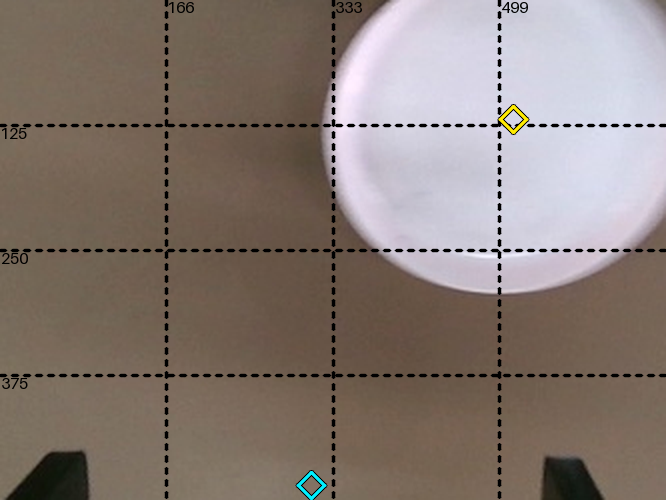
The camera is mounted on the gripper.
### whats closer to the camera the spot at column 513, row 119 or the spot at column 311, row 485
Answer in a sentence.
The spot at column 513, row 119 is closer to the camera.

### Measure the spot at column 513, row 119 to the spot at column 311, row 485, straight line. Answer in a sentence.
They're about 28.5 cm apart.

